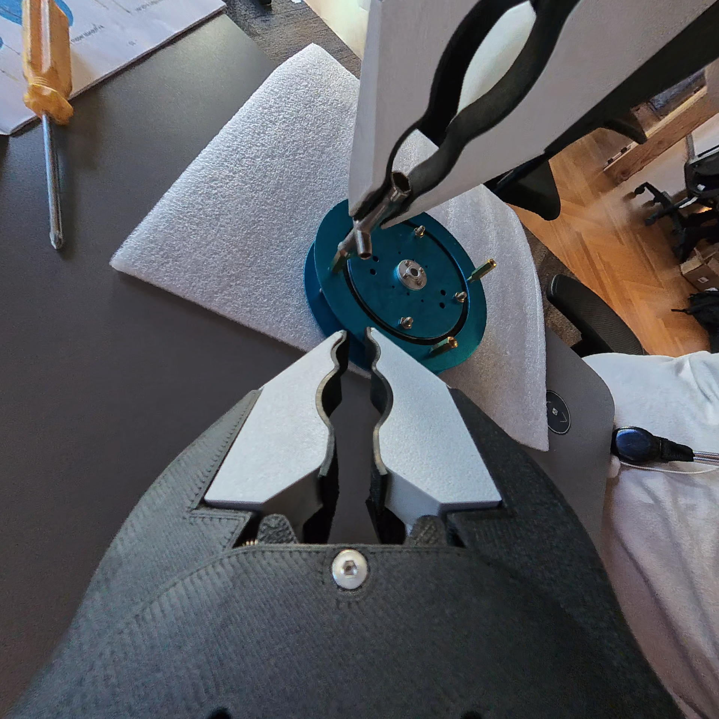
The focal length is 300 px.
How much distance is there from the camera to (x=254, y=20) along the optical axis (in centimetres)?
135.6

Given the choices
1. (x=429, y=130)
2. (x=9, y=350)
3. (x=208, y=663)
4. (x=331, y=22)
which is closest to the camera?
(x=208, y=663)

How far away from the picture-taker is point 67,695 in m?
0.039

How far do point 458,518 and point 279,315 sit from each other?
5.43 inches

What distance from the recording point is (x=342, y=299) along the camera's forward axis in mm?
157

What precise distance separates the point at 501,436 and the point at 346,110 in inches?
11.59

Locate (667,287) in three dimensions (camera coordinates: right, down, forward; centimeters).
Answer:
(246.1, -57.9, 241.0)

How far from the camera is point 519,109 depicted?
3.41 inches

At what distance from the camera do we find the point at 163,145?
0.581 ft

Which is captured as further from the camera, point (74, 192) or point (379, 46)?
point (74, 192)

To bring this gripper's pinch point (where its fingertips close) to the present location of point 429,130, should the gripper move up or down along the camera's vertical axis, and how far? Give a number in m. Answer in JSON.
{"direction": "up", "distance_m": 0.449}

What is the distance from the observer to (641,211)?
9.110ft

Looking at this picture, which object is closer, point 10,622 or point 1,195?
point 10,622

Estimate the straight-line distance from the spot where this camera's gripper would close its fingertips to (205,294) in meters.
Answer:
0.081

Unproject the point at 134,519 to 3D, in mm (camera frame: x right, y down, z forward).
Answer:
(-46, 33, 62)

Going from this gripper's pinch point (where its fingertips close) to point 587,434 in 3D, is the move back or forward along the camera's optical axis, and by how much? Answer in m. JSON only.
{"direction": "forward", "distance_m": 0.093}

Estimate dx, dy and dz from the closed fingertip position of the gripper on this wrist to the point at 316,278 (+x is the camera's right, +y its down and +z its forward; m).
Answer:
(-0.023, -0.031, 0.014)

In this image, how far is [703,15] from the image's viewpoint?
0.222 ft

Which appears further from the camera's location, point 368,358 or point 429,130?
point 429,130

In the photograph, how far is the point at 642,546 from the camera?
230 mm

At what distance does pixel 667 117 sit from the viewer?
2.322 meters

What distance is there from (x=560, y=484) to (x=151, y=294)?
0.281 meters

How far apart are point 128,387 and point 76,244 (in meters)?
0.074

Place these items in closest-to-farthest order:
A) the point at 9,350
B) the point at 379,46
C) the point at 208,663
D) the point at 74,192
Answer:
the point at 208,663, the point at 379,46, the point at 9,350, the point at 74,192

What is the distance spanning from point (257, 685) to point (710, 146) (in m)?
4.842

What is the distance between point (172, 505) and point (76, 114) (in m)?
0.220

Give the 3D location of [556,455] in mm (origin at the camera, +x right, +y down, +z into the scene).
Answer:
(145, 71, 223)
